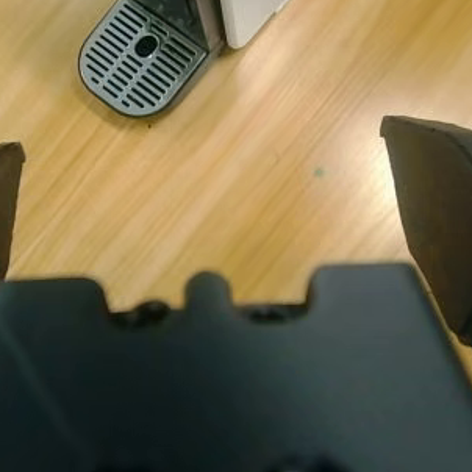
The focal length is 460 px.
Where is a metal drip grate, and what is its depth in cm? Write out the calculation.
Position in the image: (138, 63)
Edges: (92, 32), (179, 93)
Size in pixels = √((179 − 92)² + (93 − 32)²) = 106 px
Physical size ≈ 8.4 cm
Depth = focal length × physical size / size in pixels = 460 × 8.4 / 106 = 36.5 cm
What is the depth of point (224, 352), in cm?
5.0
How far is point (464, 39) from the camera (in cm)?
34.4
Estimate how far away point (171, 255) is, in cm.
34.5
